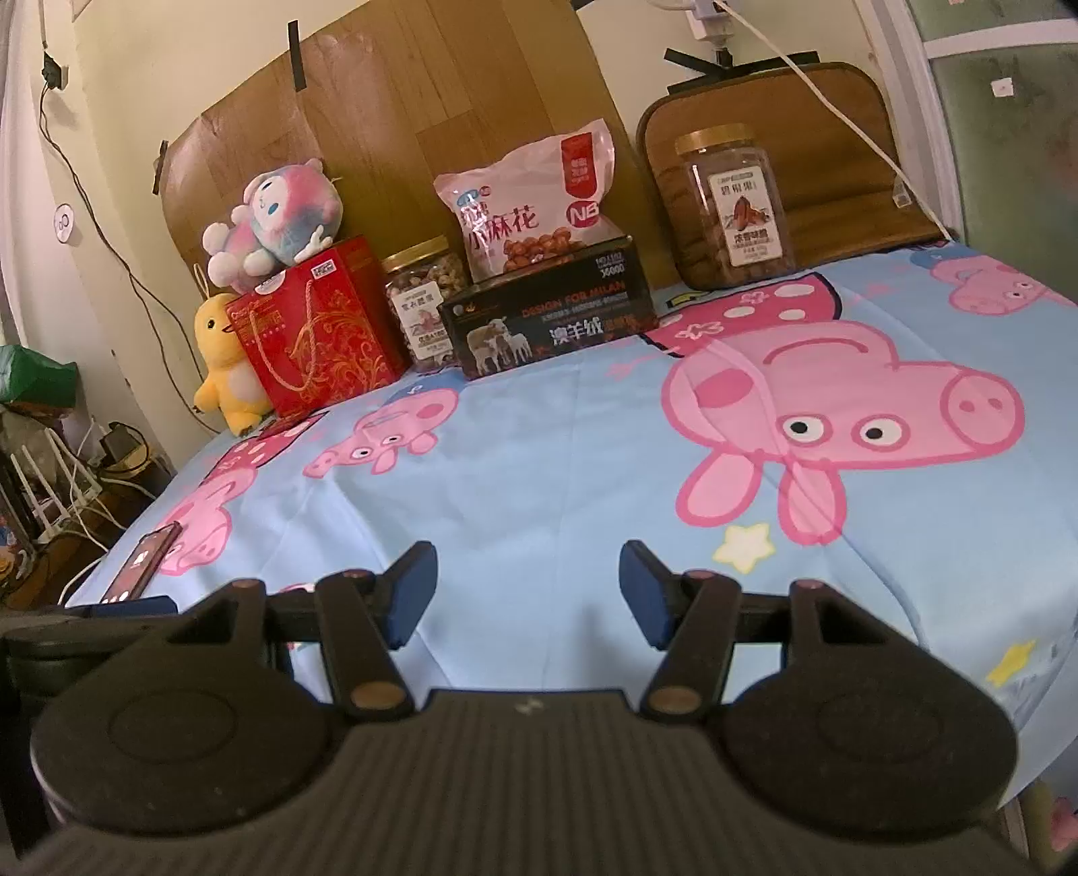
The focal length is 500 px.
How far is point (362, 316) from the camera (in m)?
0.58
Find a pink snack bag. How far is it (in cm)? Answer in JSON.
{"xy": [529, 208], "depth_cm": 55.6}
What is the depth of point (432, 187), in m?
0.62
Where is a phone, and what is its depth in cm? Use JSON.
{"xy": [151, 548], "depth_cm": 40.4}
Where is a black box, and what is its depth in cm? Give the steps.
Pixel: (589, 296)
Edge pixels: (452, 341), (646, 279)
Size in pixels = √((646 − 452)² + (341 − 279)²) = 204 px
True size ≈ 19.4 cm
Distance = focal length × true size / size in pixels = 500 × 19.4 / 204 = 47.5 cm
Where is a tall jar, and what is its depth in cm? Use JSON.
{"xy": [732, 180], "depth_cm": 42.0}
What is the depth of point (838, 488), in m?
0.20
